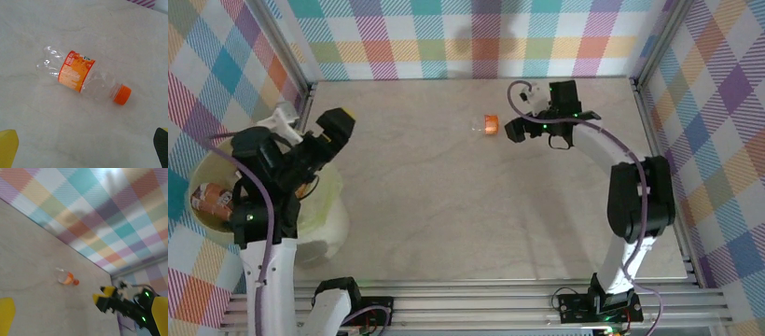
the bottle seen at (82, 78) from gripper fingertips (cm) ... 11.9
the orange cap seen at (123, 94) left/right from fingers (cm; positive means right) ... +5.7
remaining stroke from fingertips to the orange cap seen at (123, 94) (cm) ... 11.0
